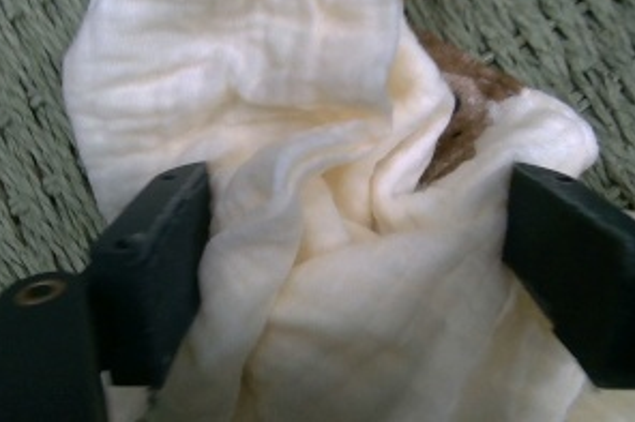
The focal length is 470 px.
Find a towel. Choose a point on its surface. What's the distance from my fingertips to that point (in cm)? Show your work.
Where the fingertips would meet: at (357, 196), depth ≈ 11.4 cm
Towel: at (252, 67), depth ≈ 9.1 cm
Ahead = object depth - fingertip depth = 9.1 - 11.4 = -2.3 cm
Right of the fingertips ≈ -2.2 cm
Down from the fingertips ≈ -2.7 cm
Total distance = √(ahead² + right² + down²) = √((-2.3)² + (-2.2)² + (-2.7)²) = 4.2 cm
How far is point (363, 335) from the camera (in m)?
0.084
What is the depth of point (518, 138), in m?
0.094
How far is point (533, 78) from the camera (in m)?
0.125
